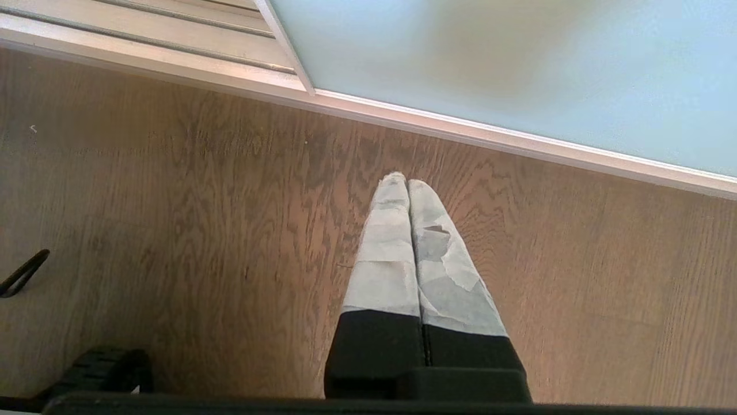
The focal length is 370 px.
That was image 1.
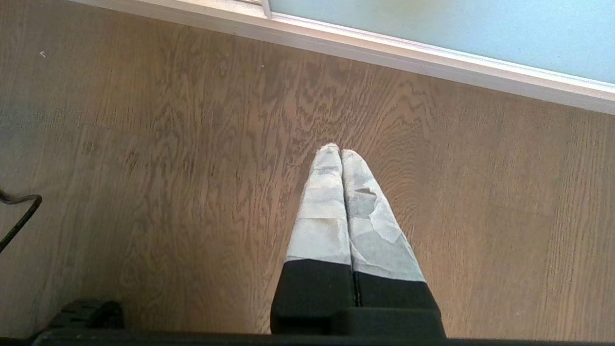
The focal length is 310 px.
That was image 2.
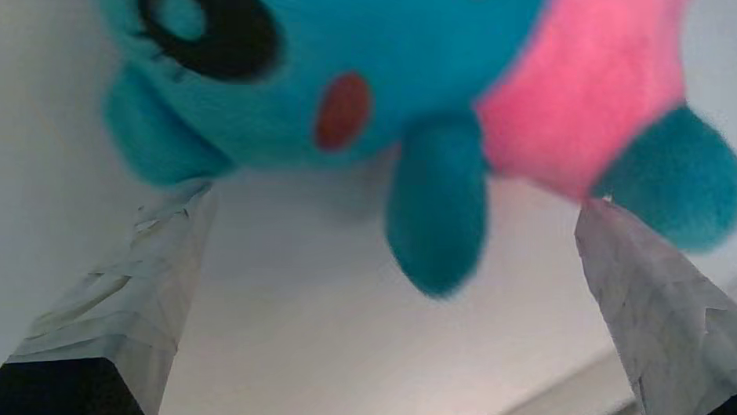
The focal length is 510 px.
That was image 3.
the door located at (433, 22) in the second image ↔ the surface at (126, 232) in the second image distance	604 millimeters.
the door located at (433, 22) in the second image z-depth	434 millimeters.
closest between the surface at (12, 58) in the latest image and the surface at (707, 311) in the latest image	The surface at (707, 311) in the latest image.
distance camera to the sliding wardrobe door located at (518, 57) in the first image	278 millimeters.
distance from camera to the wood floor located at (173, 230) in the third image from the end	544 millimeters.
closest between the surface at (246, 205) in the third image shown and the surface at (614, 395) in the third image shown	The surface at (246, 205) in the third image shown.
